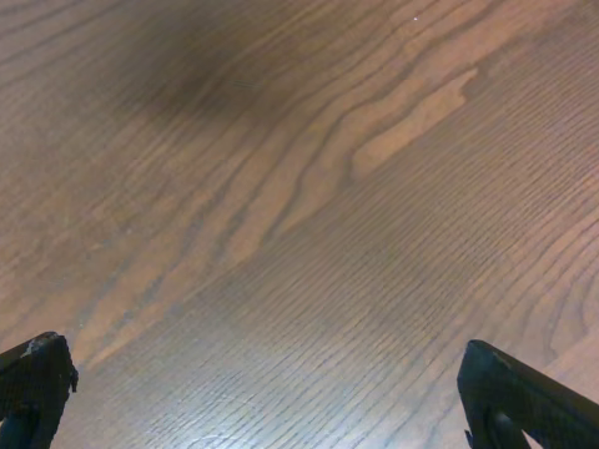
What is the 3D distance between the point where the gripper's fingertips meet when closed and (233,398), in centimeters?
19.4

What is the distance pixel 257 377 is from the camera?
0.270m

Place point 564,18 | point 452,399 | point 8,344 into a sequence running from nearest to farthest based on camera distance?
point 8,344 → point 452,399 → point 564,18

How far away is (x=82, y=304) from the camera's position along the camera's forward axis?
25.8cm

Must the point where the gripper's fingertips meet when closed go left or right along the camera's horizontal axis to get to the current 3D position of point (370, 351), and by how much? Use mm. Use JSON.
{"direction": "right", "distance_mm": 57}

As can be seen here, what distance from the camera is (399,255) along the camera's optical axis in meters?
0.290

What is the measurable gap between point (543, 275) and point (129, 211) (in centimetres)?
29.4

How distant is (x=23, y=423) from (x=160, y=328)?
19.0 cm

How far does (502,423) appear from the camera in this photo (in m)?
0.084

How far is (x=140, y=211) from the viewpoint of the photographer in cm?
26.9

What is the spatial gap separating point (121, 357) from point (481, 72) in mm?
325

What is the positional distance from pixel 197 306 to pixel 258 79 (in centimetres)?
16.5

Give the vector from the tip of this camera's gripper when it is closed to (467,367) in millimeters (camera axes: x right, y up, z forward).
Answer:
(47, 2, 1)

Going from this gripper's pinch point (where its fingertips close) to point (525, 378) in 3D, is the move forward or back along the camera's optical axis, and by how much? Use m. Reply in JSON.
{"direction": "back", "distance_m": 0.019}

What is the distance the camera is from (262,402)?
0.269 m

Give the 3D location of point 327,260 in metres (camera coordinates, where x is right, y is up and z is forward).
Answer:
(0.019, -0.024, 0.283)

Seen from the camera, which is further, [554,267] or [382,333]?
[554,267]

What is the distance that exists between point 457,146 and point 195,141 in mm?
187

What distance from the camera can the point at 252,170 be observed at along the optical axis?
0.922 ft

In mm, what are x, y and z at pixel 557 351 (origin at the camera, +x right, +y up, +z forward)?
(178, -88, 299)

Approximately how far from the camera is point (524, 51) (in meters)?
0.315

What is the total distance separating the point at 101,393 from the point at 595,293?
34.9 centimetres

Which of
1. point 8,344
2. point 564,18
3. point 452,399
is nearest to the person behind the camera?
point 8,344

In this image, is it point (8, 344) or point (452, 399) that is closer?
point (8, 344)

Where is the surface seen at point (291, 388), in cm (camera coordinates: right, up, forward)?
(-0.6, -11.0, 27.2)

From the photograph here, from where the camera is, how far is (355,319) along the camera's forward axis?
28.2cm

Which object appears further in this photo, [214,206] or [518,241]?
[518,241]
